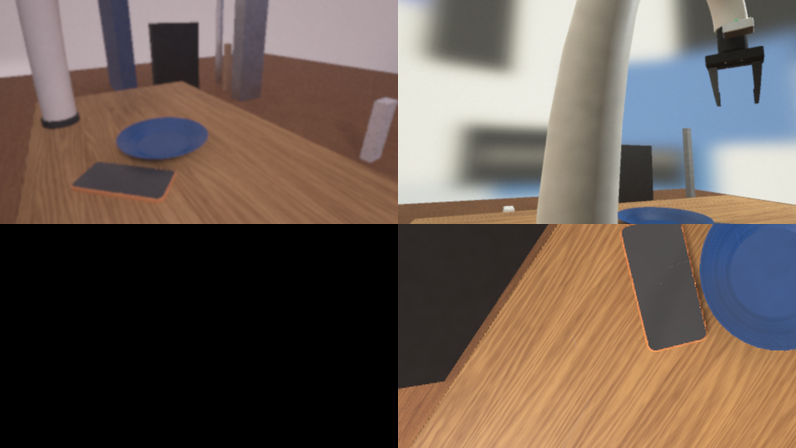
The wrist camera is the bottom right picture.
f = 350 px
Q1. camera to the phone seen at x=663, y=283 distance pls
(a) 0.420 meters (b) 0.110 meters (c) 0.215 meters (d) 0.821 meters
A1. (a)

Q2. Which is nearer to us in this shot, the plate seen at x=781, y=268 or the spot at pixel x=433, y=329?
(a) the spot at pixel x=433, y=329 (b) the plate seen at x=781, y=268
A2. (b)

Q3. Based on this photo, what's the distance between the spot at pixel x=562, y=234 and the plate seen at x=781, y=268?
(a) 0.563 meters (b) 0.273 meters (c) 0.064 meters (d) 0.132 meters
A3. (b)

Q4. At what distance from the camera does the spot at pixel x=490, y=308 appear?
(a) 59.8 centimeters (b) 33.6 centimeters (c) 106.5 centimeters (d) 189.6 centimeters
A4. (c)

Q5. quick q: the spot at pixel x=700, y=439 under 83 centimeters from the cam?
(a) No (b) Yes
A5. (b)

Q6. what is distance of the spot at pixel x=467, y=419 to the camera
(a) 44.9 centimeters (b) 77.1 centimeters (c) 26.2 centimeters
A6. (a)

